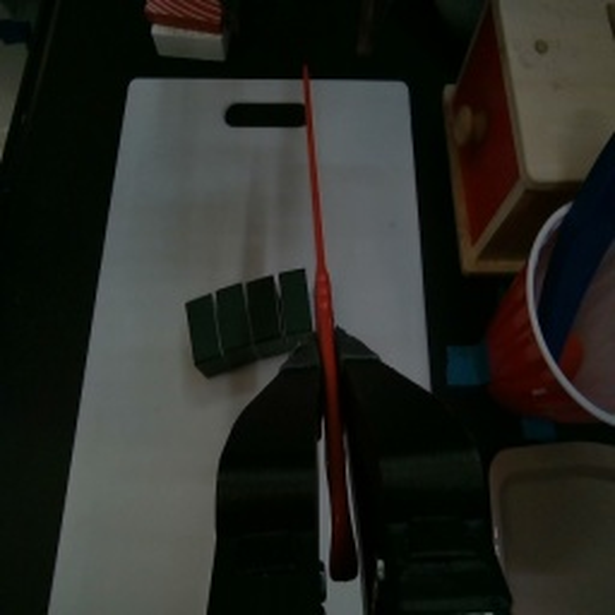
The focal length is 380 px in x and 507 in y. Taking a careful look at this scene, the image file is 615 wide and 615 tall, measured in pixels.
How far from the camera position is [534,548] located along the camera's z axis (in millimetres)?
267

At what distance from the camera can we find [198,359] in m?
0.264

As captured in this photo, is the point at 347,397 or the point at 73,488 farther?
the point at 73,488

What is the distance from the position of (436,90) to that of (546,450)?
26.9cm

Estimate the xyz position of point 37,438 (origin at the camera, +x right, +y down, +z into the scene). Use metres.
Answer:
(-0.209, 0.075, 0.285)

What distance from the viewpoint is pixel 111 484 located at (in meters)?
0.277

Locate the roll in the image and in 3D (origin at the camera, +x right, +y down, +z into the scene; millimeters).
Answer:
(258,320), at (-37, 7, 270)

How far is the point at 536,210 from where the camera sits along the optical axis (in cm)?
24.3

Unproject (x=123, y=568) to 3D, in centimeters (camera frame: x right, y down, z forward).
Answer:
(-13.1, 13.7, 26.2)

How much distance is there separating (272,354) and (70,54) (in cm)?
32.7

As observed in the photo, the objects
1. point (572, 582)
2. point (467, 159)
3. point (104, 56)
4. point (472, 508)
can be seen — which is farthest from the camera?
point (104, 56)

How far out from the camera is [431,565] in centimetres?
6.5

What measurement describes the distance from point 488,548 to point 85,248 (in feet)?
1.167

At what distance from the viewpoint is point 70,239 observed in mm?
330

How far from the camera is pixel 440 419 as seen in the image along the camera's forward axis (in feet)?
0.263

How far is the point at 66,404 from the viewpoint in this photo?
0.292m

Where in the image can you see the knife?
[325, 301]

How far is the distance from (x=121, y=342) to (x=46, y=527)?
11.1 centimetres

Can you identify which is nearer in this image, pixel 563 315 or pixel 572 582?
pixel 563 315
